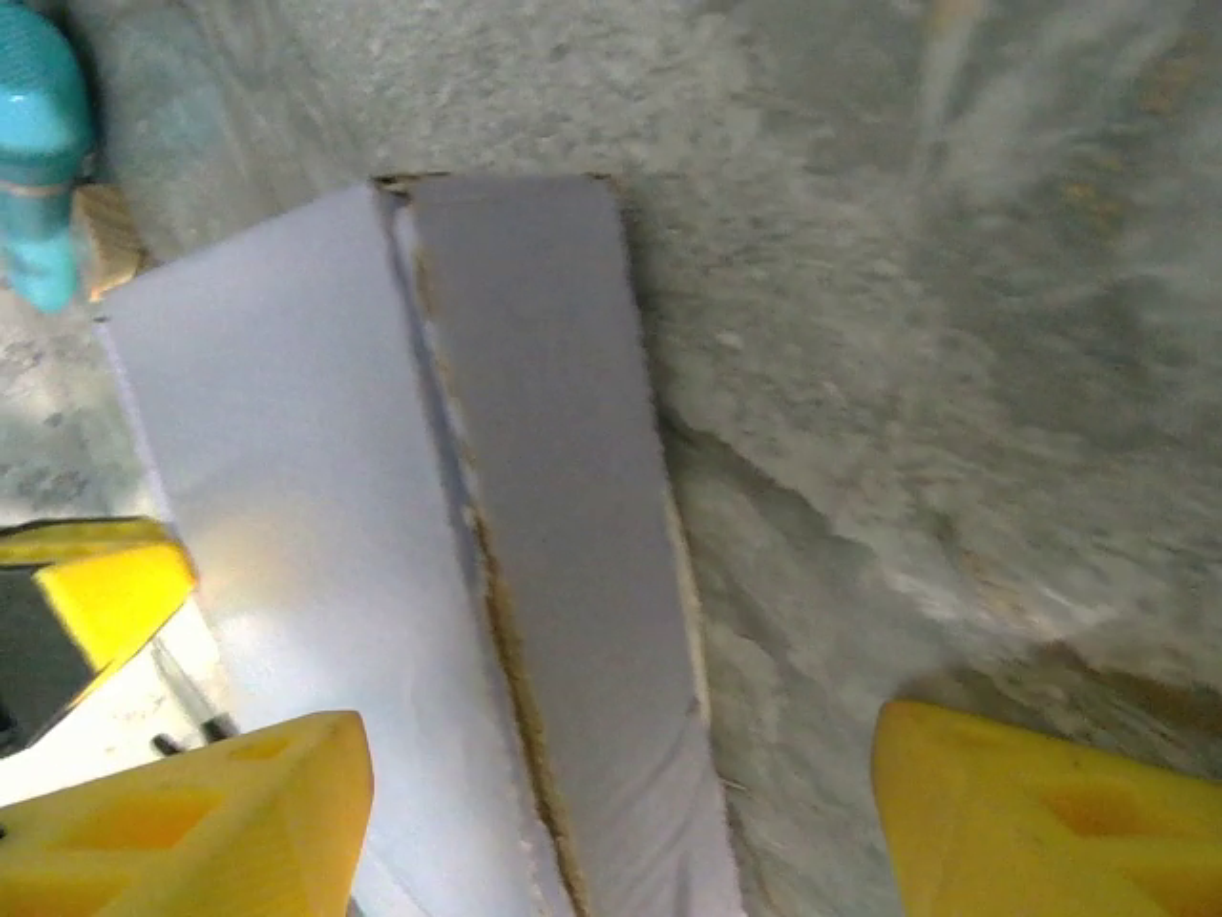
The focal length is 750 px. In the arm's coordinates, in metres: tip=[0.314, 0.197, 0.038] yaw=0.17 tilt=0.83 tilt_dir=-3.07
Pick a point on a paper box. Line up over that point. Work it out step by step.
Paper box: pixel (388, 390)
Spot straight below the gripper: (746, 657)
Offset right in the picture ≈ -0.024 m
Offset up in the picture ≈ 0.044 m
Picture right, in the arm's axes = (cos(yaw), sin(yaw)) = (cos(0.17), sin(0.17)) = (0.986, 0.169)
Picture up, in the arm's axes = (-sin(yaw), cos(yaw)) = (-0.169, 0.986)
Move = offset right · picture right + offset up · picture up = -0.024 · (0.986, 0.169) + 0.044 · (-0.169, 0.986) = (-0.031, 0.039) m
Target = tip + move = (0.314, 0.197) + (-0.031, 0.039) = (0.283, 0.236) m
Distance to move = √((-0.031)² + 0.039²) = 0.050 m
Lined up to begin with (within 0.02 m)? 0.050 ≥ 0.02, so no
